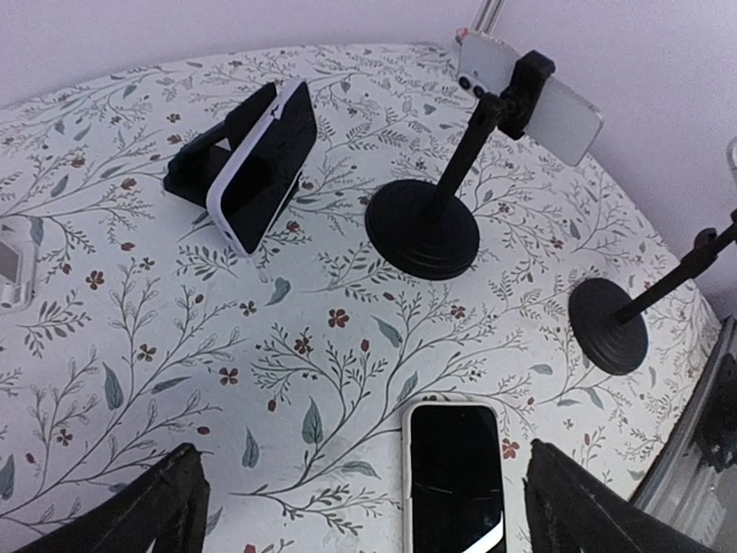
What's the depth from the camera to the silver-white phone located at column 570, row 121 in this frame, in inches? 11.0
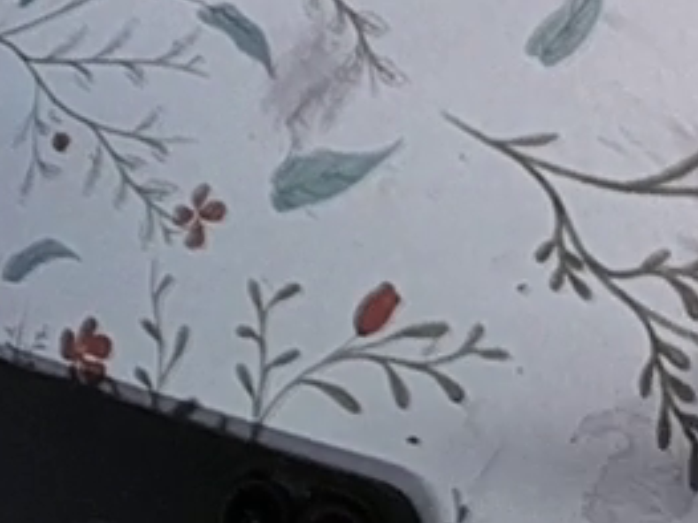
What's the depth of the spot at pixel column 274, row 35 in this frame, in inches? 8.1
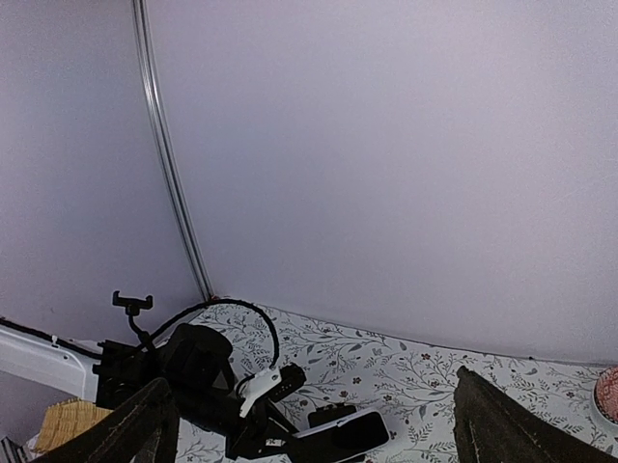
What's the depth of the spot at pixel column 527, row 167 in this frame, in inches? 16.7
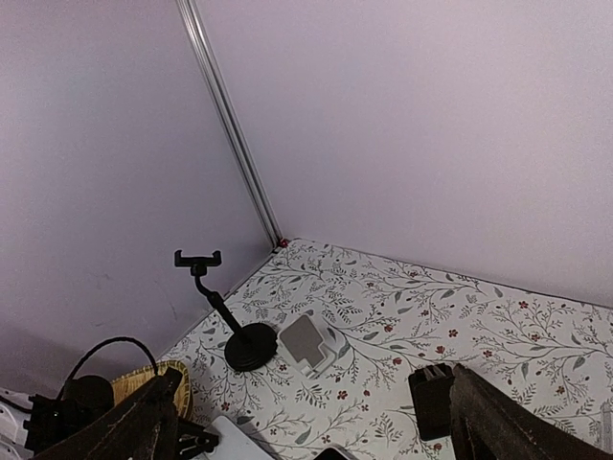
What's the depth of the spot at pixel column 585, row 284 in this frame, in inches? 16.9
